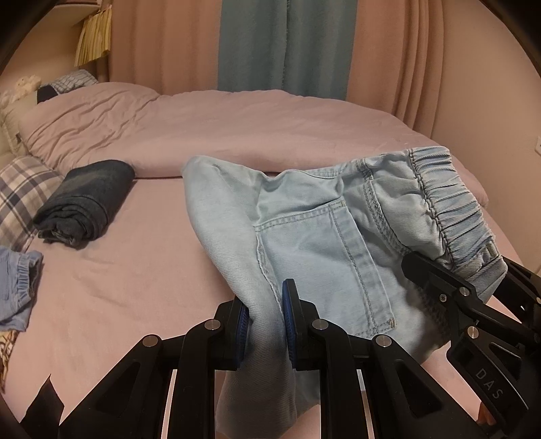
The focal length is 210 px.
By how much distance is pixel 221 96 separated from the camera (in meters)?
0.715

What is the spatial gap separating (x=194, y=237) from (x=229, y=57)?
3.635ft

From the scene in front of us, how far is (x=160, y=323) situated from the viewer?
180mm

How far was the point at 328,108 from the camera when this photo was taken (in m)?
0.690

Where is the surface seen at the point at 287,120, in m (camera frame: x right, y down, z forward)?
(0.053, -0.289, 0.510)

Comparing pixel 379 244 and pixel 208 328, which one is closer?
pixel 208 328

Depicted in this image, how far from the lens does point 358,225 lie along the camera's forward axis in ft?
0.532

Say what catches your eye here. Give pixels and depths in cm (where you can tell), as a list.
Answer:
- folded dark denim garment (84, 202)
- pink sheet (135, 287): 20.6 cm
- rumpled pink duvet (236, 128): 43.8 cm
- elastic waistband (443, 202)

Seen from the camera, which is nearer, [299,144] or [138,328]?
[138,328]

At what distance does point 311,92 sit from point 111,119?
0.992m

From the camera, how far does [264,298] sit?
10.4cm

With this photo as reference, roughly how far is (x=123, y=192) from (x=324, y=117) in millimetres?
589

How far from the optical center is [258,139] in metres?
0.380

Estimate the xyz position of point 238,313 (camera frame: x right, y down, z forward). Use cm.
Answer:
(-1.3, 3.7, 8.5)

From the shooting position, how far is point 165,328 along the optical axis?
177 mm

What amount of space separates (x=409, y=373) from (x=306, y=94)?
1.240 meters

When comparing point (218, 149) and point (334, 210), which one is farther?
point (218, 149)

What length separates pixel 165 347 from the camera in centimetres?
6.3
